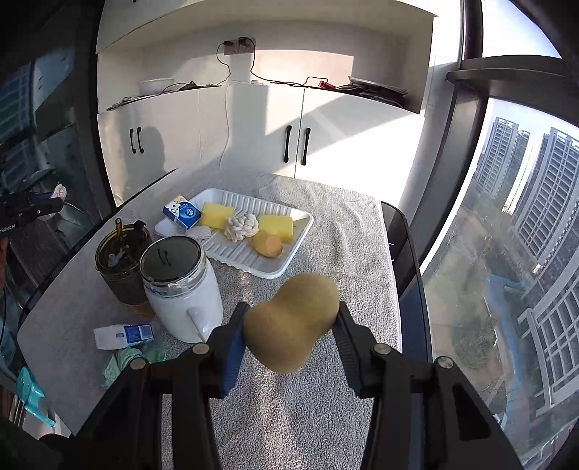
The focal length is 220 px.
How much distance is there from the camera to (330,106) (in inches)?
22.31

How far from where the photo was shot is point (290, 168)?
73.1cm

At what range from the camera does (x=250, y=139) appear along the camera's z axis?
0.690 m

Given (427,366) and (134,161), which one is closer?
(427,366)

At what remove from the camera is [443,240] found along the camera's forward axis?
67.4 cm

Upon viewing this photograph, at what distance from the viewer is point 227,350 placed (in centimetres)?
7.6

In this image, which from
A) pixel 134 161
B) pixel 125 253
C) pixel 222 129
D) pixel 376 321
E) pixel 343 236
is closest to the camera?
pixel 125 253

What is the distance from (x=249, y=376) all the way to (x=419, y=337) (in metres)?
0.264

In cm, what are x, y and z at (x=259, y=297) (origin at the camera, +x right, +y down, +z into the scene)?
(-4.6, 6.9, 32.5)

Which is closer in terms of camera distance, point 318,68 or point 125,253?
point 125,253

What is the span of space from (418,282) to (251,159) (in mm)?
659

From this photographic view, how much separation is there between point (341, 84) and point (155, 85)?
0.879 metres

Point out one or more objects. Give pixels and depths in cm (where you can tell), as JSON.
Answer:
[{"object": "green cloth", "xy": [127, 358]}, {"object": "orange egg-shaped sponge", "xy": [268, 244], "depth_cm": 36.8}, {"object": "tan gourd-shaped sponge", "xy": [293, 333], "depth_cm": 9.5}, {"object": "white rope knot", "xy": [241, 226]}, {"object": "white ribbed tray", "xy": [250, 262]}, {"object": "white packet", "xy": [123, 334], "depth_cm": 17.6}]

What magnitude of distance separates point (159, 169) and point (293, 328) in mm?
1050

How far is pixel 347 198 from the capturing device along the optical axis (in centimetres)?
59.3

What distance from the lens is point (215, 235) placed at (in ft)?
1.378

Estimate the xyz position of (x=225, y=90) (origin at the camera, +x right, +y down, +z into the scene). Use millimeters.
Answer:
(-219, -548, 586)

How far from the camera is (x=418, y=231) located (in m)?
0.687
